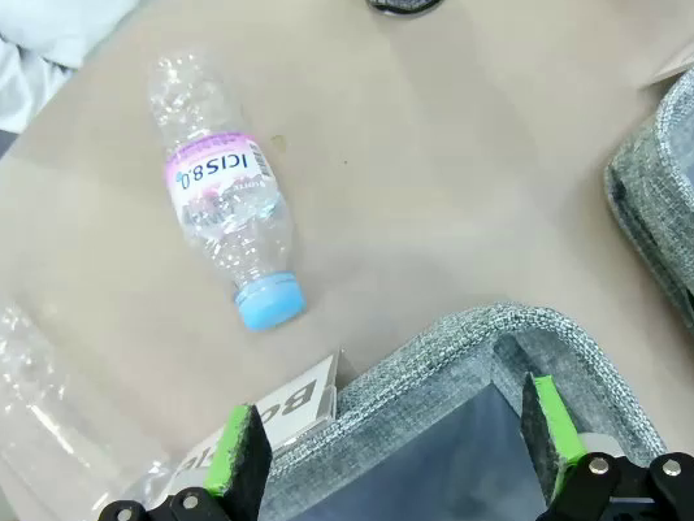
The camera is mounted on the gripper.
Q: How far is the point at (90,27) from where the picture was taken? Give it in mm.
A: Maybe 412 millimetres.
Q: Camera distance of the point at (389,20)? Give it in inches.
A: 10.6 inches.
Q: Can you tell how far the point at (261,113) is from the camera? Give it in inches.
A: 10.9 inches from the camera.
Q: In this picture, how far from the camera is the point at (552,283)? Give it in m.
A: That's 0.231 metres.
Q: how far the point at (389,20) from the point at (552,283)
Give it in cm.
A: Around 18.8 centimetres.
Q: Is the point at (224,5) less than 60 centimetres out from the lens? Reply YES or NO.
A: YES
